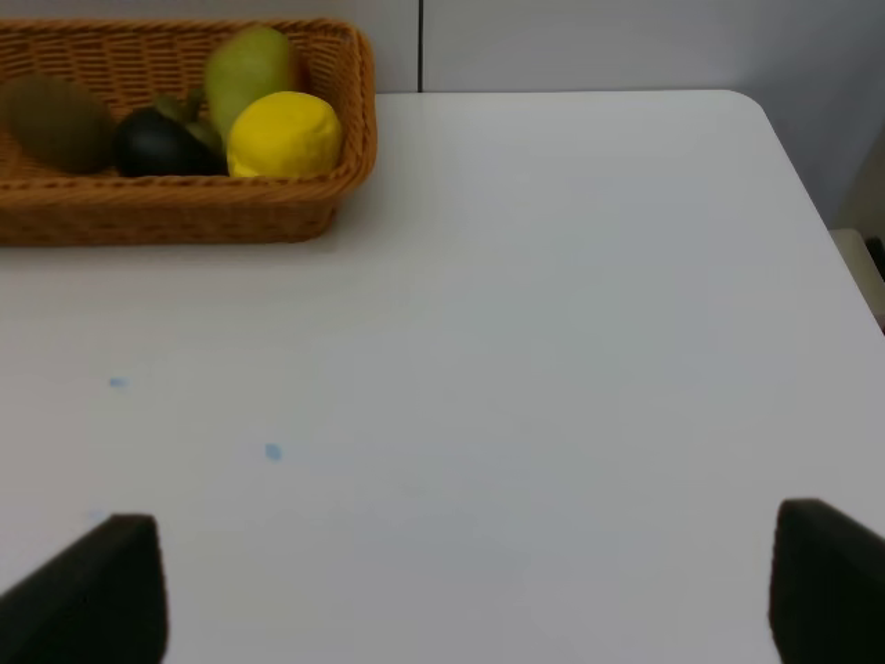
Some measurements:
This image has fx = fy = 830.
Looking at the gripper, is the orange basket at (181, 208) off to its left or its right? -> Left.
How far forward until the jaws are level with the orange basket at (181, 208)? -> 37.8 cm.
